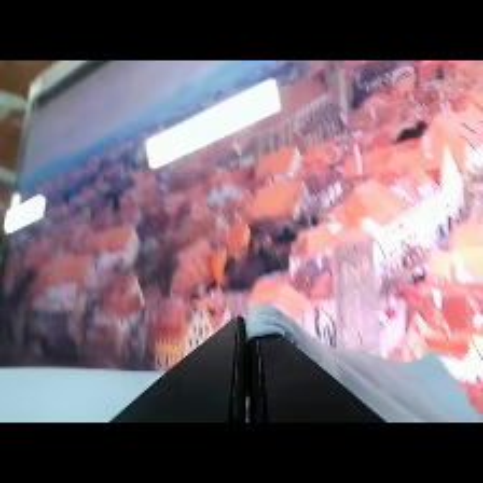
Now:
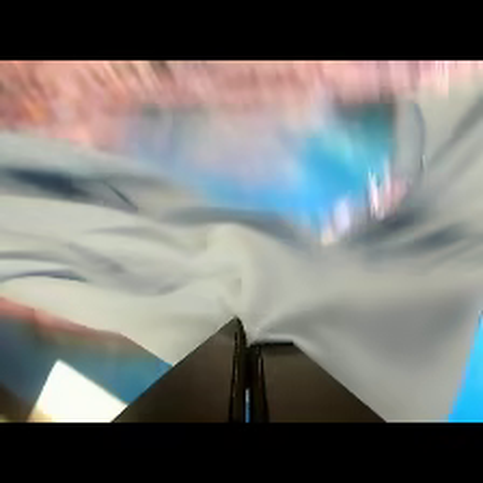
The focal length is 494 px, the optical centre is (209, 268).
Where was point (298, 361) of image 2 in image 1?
on the gripper
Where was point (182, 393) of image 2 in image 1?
on the gripper
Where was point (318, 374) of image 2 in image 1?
on the gripper
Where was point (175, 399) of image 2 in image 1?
on the gripper
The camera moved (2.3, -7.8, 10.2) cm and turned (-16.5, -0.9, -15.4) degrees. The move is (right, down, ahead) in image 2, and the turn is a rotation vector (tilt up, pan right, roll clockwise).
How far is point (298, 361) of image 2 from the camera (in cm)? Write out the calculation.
Same point in image 1: it moves with the camera, so can't triangulate
Depth ~ 13.5 cm
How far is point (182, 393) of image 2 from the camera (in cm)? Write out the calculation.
Same point in image 1: it moves with the camera, so can't triangulate
Depth ~ 11.4 cm
